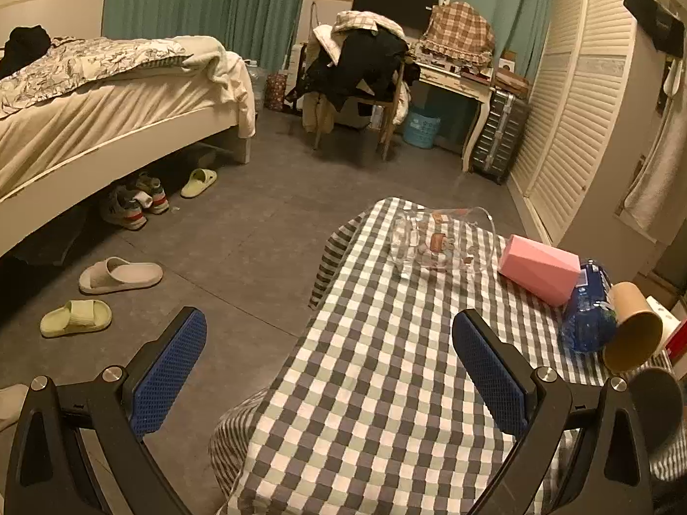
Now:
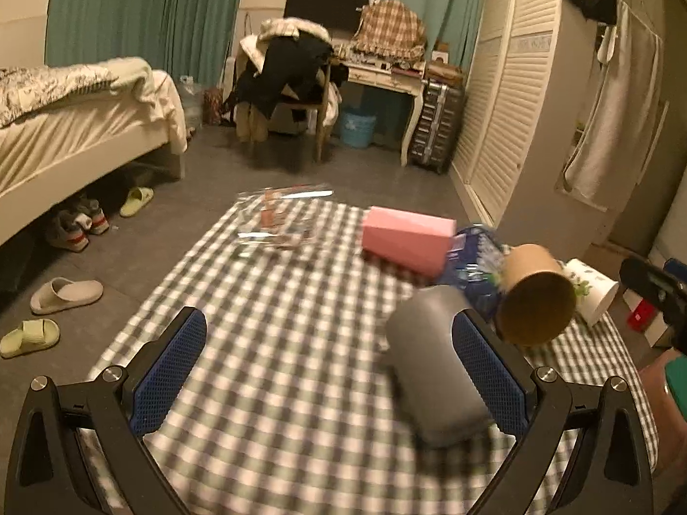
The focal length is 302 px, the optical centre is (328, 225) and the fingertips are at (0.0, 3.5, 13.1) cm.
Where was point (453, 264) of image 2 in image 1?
[579, 298]
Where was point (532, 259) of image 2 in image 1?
[632, 298]
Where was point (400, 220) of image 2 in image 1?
[538, 251]
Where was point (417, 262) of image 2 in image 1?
[550, 292]
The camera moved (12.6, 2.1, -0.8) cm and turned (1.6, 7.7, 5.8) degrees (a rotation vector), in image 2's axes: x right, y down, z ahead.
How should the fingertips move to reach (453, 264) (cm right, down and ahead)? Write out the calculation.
In image 1: (579, 298)
Lens distortion: too large to triangulate
Depth ~ 25.5 cm
Right of the camera ~ 11.3 cm
Down from the camera ~ 3.6 cm
Offset = (right, down, depth) - fingertips = (11.3, 3.6, 25.5) - (0.0, 3.5, 13.1) = (11.3, 0.1, 12.4) cm
Between the fingers? no
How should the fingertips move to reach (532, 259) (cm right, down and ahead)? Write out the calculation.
In image 1: (632, 298)
Lens distortion: too large to triangulate
Depth ~ 25.2 cm
Right of the camera ~ 20.5 cm
Down from the camera ~ 3.5 cm
Offset = (right, down, depth) - fingertips = (20.5, 3.5, 25.2) - (0.0, 3.5, 13.1) = (20.5, 0.0, 12.1) cm
Between the fingers? no
